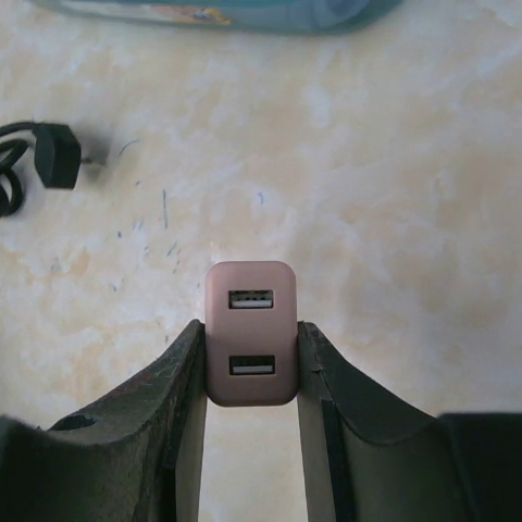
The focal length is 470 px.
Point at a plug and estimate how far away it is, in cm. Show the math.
Location: (58, 151)
Edge pixels: (57, 125), (59, 189)
Apparent span = √((59 - 57)² + (189 - 125)²) = 64 px
Physical span ≈ 3.9 cm
Depth = focal length · physical span / apparent span = 470 · 3.9 / 64 = 28.6 cm
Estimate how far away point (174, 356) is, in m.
0.11
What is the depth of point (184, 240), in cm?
28.1
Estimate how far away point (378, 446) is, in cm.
4.6
